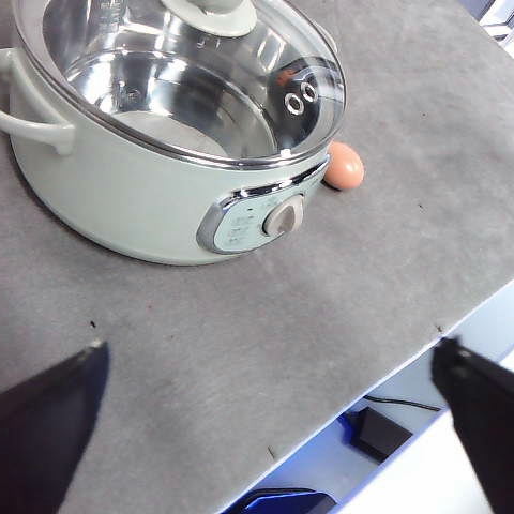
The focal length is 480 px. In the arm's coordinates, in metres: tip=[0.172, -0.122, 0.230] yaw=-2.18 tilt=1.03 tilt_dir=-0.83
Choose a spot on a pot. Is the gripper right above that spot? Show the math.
Pot: pixel (127, 182)
Going straight down, the gripper lands at: (148, 503)
Offset right in the image ≈ -0.053 m
Offset up in the image ≈ 0.160 m
Image right, in the arm's axes = (cos(yaw), sin(yaw)) = (cos(-2.18), sin(-2.18)) = (-0.572, -0.820)
Image up, in the arm's axes = (-sin(yaw), cos(yaw)) = (0.820, -0.572)
Move = offset right × image right + offset up × image up = -0.053 × (-0.572, -0.820) + 0.160 × (0.820, -0.572) = (0.162, -0.048) m
Goal = tip + move = (0.172, -0.122) + (0.162, -0.048) = (0.334, -0.170) m
Length of the move = √(0.162² + (-0.048)²) = 0.169 m
Lined up (within 0.02 m)? 0.169 ≥ 0.02, so no
